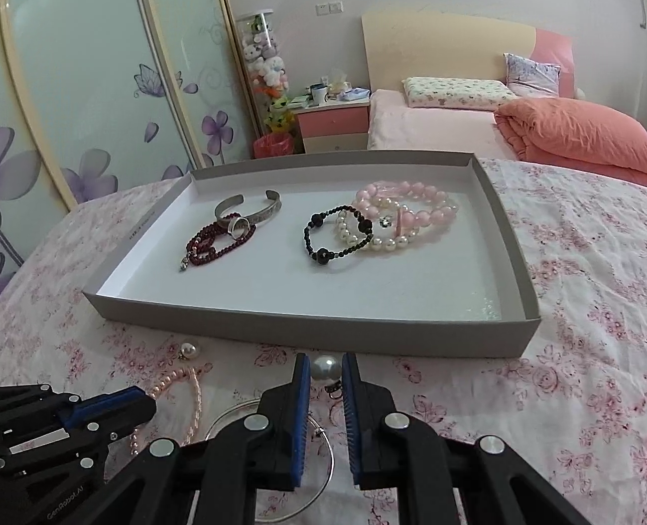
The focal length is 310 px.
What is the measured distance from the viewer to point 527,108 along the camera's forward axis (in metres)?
0.86

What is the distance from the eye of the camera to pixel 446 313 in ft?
0.59

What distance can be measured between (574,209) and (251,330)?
32.0 centimetres

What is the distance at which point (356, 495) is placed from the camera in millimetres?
111

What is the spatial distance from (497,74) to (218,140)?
1.86 metres

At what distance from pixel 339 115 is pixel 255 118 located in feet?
2.43

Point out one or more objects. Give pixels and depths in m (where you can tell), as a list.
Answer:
- necklace (176, 385)
- white pearl earring (326, 366): 0.114 m

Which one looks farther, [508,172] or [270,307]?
[508,172]

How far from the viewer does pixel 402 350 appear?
0.513 ft

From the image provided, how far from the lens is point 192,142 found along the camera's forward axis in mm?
1463

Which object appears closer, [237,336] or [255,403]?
[255,403]

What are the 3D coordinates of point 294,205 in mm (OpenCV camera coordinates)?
(-28, -55, 298)

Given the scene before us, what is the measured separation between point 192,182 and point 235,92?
190.3cm

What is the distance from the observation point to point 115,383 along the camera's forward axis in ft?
0.57

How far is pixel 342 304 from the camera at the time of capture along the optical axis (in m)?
0.20

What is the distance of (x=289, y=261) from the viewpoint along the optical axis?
23.8 centimetres

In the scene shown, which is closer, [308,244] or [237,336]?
[237,336]

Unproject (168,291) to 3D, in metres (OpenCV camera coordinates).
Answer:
(-0.131, 0.022, 0.238)
